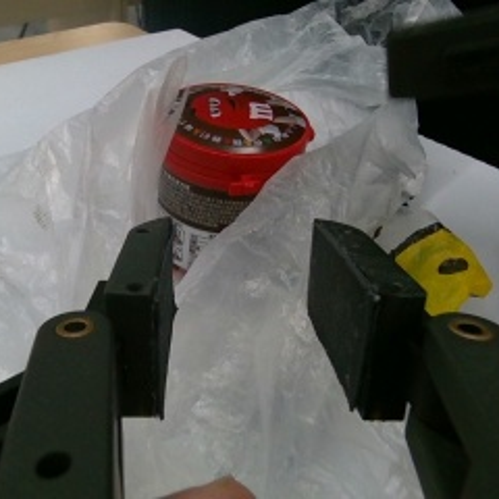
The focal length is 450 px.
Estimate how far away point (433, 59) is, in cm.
13.1
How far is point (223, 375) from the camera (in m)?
0.165
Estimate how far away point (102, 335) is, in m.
0.071
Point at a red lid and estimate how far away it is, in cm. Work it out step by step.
Position in the image: (233, 129)
Endpoints: (177, 126), (299, 154)
Span in pixels = √((299 − 177)² + (154 − 126)²) = 125 px
True span ≈ 4.9 cm
Distance = focal length × true span ÷ span in pixels = 450 × 4.9 ÷ 125 = 17.6 cm
